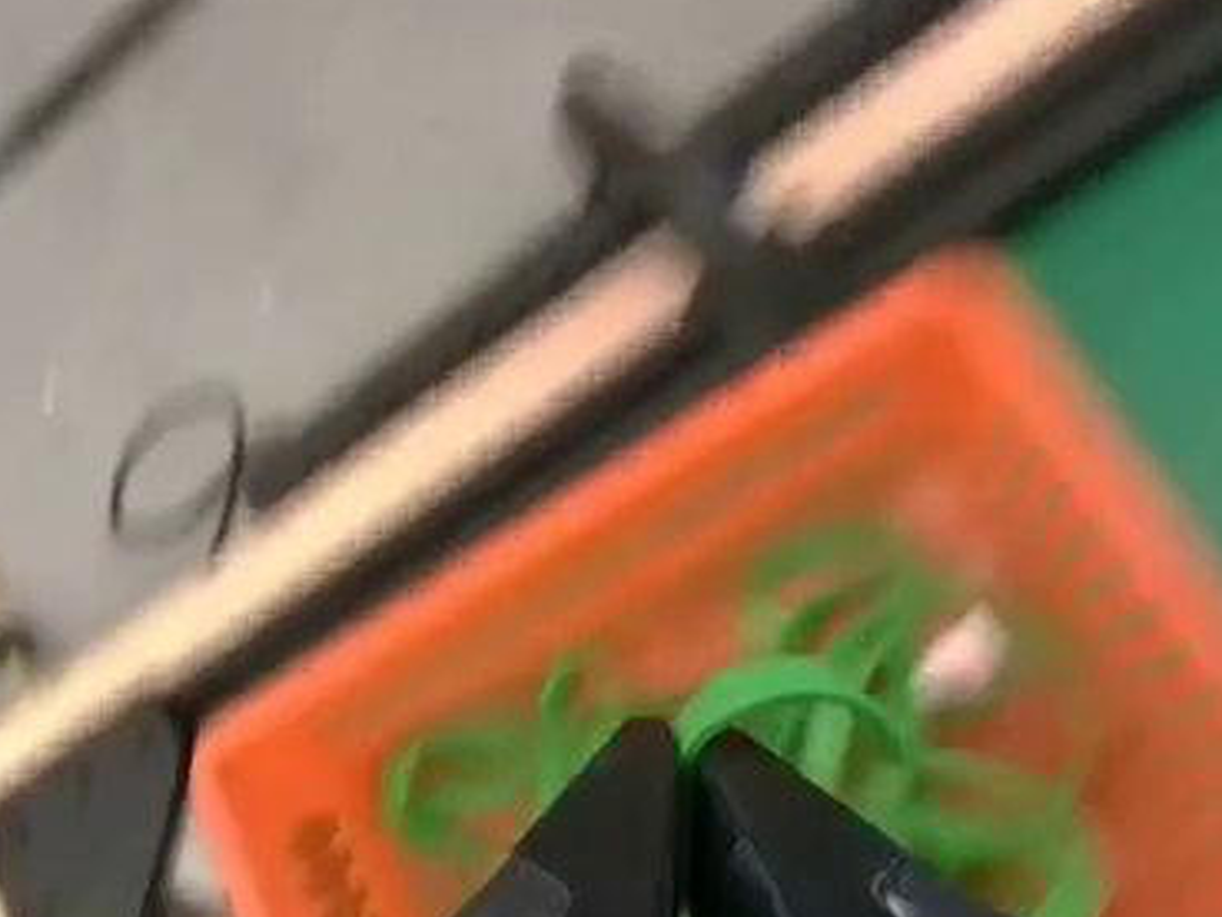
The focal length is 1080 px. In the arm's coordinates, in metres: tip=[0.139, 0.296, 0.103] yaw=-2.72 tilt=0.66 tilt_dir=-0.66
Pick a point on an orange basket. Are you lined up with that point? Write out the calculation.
Orange basket: pixel (1067, 576)
Spot straight below the gripper: (821, 797)
Offset right in the picture ≈ 0.045 m
Offset up in the picture ≈ 0.034 m
Picture right, in the arm's axes = (cos(yaw), sin(yaw)) = (cos(-2.72), sin(-2.72)) = (-0.912, -0.409)
Picture up, in the arm's axes = (-sin(yaw), cos(yaw)) = (0.409, -0.912)
Move = offset right × picture right + offset up × picture up = 0.045 × (-0.912, -0.409) + 0.034 × (0.409, -0.912) = (-0.027, -0.049) m
Goal = tip + move = (0.139, 0.296) + (-0.027, -0.049) = (0.112, 0.247) m
Length of the move = √((-0.027)² + (-0.049)²) = 0.056 m
Lined up (within 0.02 m)? 0.056 ≥ 0.02, so no
